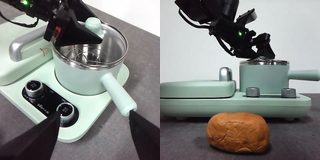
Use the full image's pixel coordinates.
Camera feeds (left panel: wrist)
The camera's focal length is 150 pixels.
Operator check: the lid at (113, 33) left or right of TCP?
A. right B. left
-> A.
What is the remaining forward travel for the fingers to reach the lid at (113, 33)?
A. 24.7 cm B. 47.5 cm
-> A.
